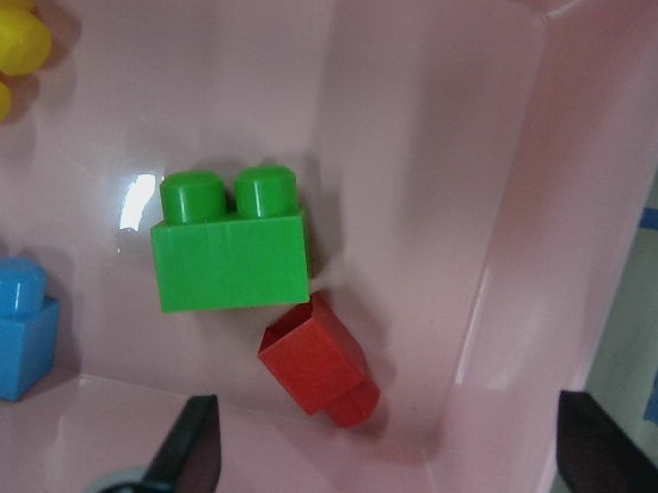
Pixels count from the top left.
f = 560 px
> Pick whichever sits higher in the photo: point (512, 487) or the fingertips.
The fingertips.
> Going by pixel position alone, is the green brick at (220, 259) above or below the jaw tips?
Above.
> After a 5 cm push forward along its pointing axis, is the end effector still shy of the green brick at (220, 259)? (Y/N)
Y
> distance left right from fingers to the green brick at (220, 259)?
0.064 m to the left.
